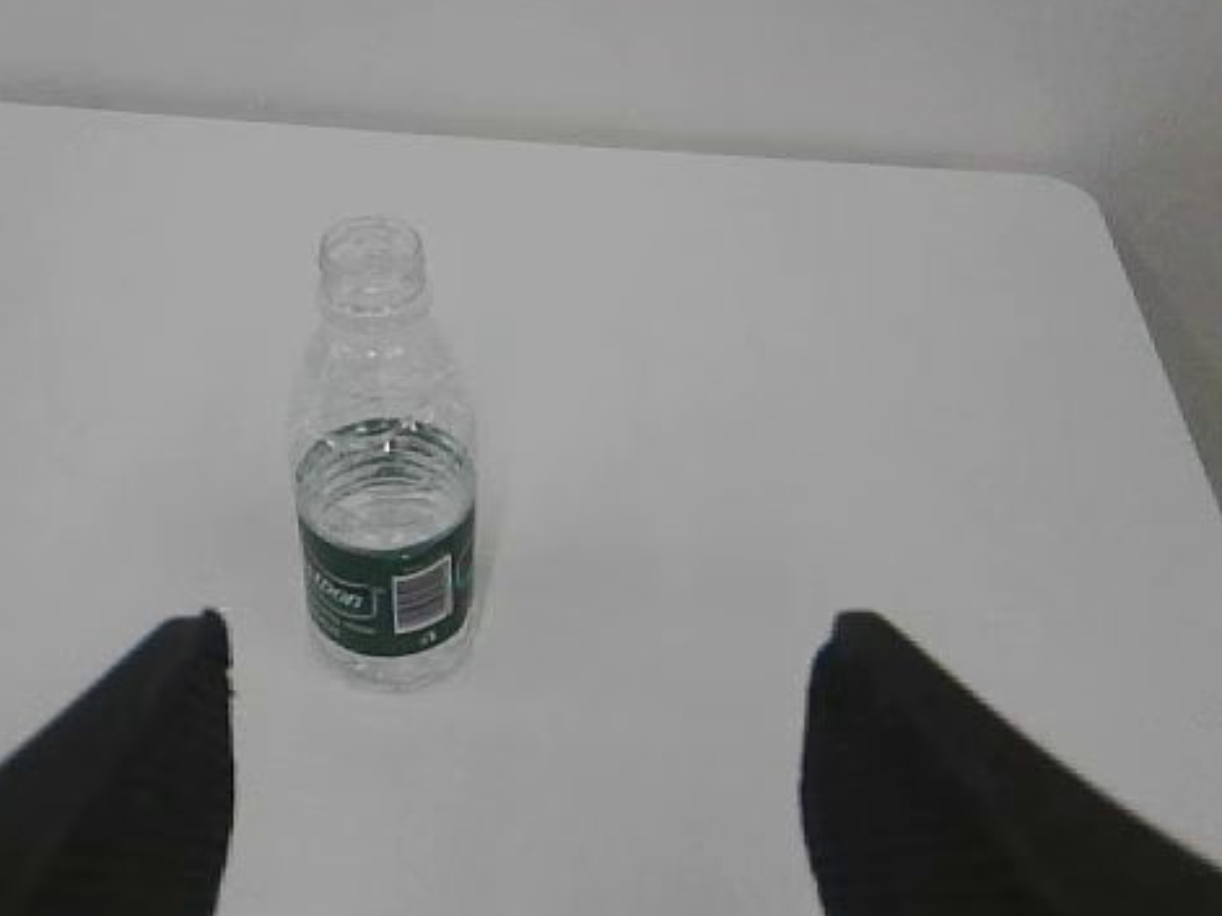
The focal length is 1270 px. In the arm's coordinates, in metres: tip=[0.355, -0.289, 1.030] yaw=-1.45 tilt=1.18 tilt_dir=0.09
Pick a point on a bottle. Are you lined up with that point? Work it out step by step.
Bottle: pixel (380, 468)
Where the gripper would land if it went straight down: below the image
Error right in the image ≈ -0.021 m
Error up in the image ≈ 0.180 m
Image right, in the arm's axes = (cos(yaw), sin(yaw)) = (cos(-1.45), sin(-1.45)) = (0.121, -0.993)
Image up, in the arm's axes = (-sin(yaw), cos(yaw)) = (0.993, 0.121)
Move = error right · image right + error up · image up = -0.021 · (0.121, -0.993) + 0.180 · (0.993, 0.121) = (0.176, 0.043) m
Goal = tip + move = (0.355, -0.289) + (0.176, 0.043) = (0.531, -0.246) m
Length of the move = √(0.176² + 0.043²) = 0.181 m
Lined up (within 0.02 m)? 0.181 ≥ 0.02, so no
